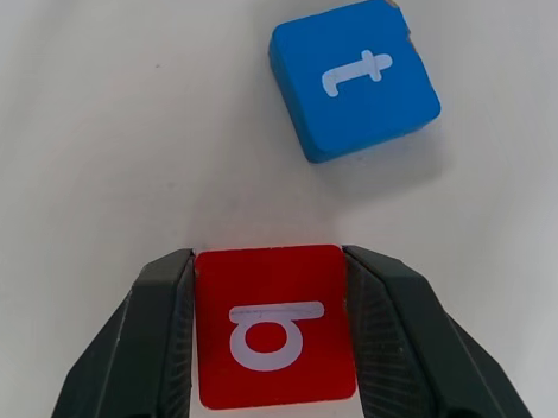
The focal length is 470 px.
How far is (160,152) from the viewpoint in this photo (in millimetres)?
111

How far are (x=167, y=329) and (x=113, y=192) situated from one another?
5.1 centimetres

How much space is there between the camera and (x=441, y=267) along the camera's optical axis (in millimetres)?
113

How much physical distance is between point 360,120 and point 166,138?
4.5 centimetres

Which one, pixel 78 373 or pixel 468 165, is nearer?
pixel 78 373

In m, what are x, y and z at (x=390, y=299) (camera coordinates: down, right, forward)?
(0.014, 0.017, 0.073)

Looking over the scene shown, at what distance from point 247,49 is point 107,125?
3.9 centimetres

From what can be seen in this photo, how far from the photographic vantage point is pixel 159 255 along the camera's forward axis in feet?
0.355

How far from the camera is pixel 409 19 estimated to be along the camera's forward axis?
12.1cm

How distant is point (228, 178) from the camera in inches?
4.39

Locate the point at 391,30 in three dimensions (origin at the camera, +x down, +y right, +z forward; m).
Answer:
(-0.040, 0.025, 0.108)

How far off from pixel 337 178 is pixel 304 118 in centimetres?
1.8

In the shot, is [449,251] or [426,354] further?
[449,251]

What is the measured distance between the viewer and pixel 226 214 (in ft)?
0.363

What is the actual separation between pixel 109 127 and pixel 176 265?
0.144 ft

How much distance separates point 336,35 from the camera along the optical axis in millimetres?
106

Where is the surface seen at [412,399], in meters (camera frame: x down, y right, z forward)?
(0.026, 0.018, 0.065)

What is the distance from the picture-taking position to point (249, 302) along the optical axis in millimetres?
95

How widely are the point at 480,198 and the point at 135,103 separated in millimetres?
86

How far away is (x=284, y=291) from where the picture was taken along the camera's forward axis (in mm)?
96

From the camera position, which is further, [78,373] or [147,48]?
[147,48]
